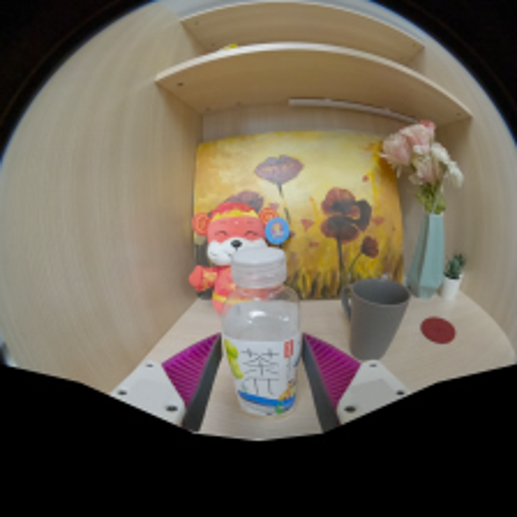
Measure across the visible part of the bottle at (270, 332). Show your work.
Actual size ≈ 5.9 cm
Opposite edges: (222, 332), (301, 332)
Apparent size = 301 - 222 = 79 px
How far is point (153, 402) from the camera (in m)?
0.061
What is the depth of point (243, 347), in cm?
13.7
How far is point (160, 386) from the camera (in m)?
0.074
